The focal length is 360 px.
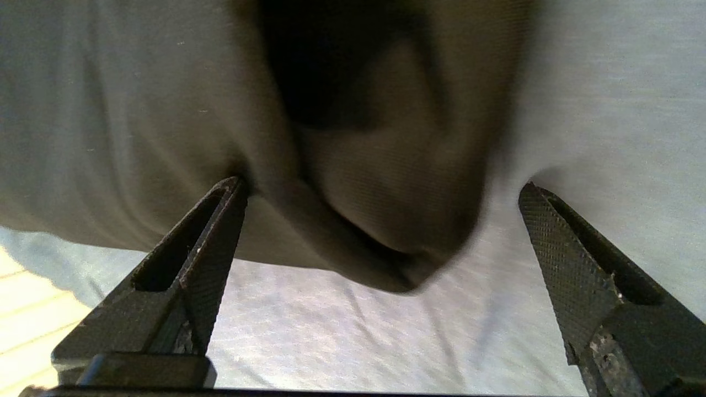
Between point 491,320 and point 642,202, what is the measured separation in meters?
0.072

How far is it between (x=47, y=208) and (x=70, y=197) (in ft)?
0.107

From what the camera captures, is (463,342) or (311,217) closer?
(311,217)

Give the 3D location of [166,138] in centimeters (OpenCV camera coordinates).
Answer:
(-6.5, -2.1, 12.1)

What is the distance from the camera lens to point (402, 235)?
0.118 meters

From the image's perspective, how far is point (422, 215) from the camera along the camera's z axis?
4.54 inches

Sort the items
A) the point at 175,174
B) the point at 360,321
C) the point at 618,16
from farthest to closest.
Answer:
the point at 360,321
the point at 175,174
the point at 618,16

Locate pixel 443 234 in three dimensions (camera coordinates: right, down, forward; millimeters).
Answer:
(29, 11, 119)

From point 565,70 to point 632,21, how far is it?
2.0 cm

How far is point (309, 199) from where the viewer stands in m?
0.118

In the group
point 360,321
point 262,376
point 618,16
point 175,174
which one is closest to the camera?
point 618,16

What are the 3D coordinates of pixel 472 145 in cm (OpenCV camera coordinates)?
(3.5, -1.6, 10.6)

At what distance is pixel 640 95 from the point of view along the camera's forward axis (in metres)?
0.107

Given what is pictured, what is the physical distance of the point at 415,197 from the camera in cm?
11.3

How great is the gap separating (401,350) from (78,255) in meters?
0.390

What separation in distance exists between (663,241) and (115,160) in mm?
202

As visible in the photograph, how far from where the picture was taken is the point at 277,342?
0.748 feet

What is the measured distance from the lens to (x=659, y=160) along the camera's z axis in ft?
0.358

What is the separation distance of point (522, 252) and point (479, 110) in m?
0.065

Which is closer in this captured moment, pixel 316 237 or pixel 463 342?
pixel 316 237

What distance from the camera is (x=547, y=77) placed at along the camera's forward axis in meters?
0.117

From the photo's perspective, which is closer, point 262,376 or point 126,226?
point 126,226

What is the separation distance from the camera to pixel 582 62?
4.39 inches
